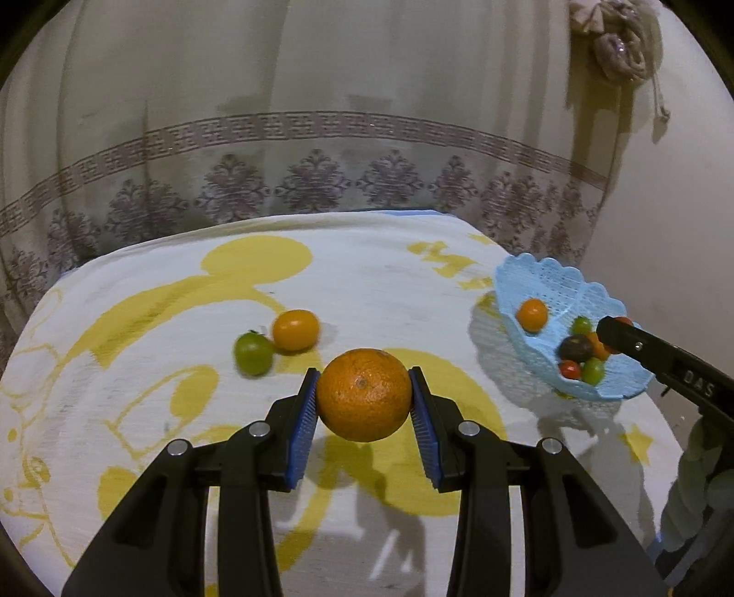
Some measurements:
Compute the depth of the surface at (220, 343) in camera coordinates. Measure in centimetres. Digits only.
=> 24.0
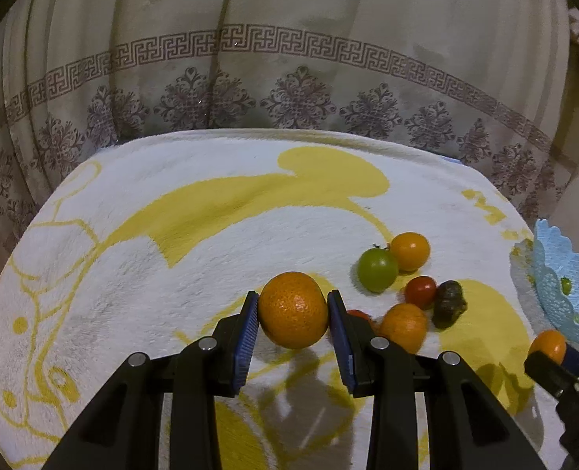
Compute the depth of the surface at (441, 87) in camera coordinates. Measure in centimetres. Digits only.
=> 36.6
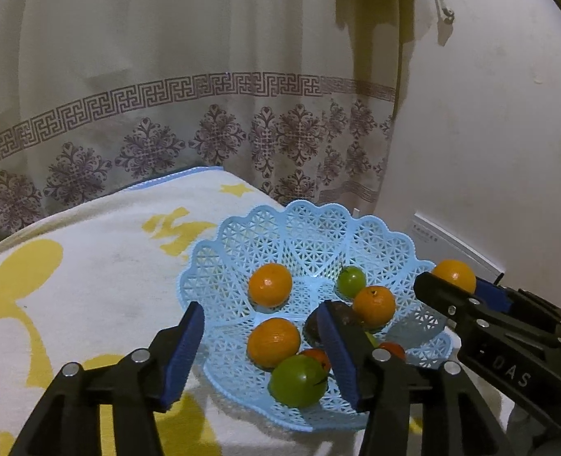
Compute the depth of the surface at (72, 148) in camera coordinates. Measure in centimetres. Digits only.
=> 31.8
